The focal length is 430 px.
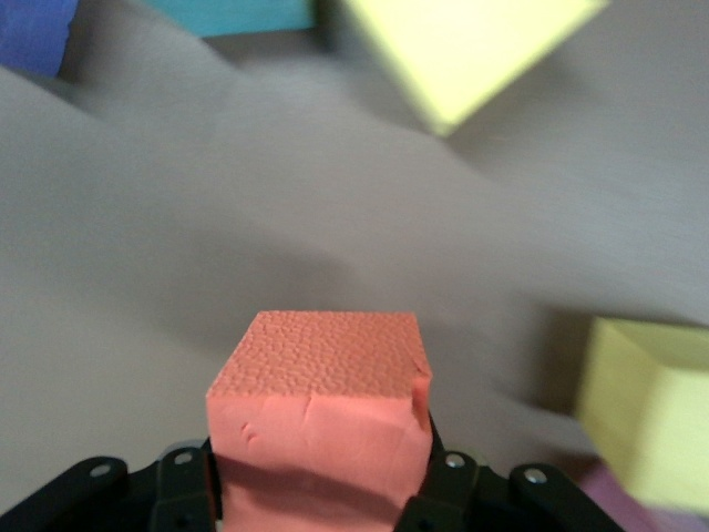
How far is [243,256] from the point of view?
229 mm

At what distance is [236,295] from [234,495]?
0.413ft

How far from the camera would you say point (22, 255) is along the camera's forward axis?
0.24 meters

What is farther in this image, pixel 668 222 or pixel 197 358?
pixel 197 358

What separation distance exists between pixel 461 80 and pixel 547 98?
7.5 centimetres

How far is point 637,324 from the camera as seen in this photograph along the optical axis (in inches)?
8.42

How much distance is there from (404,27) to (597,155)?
4.52 inches

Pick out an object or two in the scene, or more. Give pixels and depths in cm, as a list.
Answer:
- orange block (322, 427): 11.6 cm

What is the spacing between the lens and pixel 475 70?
0.462 ft

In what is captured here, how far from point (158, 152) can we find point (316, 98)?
8.7cm

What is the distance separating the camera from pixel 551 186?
20.3 cm

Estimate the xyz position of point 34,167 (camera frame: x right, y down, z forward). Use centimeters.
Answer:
(-17.6, -5.6, 23.1)

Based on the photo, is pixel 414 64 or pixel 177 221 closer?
pixel 414 64

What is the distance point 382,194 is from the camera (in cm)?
21.3

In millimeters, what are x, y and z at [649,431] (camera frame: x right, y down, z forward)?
(118, 65, 172)

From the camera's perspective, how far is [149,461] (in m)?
0.27

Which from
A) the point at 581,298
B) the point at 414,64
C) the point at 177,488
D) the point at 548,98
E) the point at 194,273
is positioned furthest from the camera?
the point at 194,273

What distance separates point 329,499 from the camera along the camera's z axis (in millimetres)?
123
